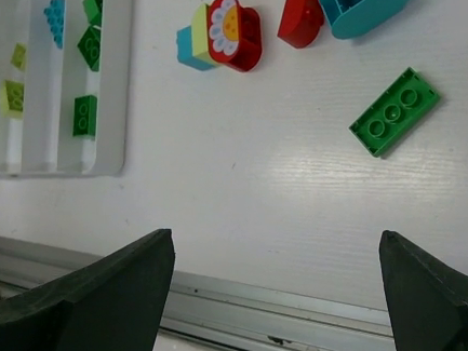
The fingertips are 0.19 metres off the work surface.
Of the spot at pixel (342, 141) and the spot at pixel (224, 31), the spot at pixel (342, 141) is lower.
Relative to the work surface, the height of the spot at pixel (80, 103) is 0.02 metres.
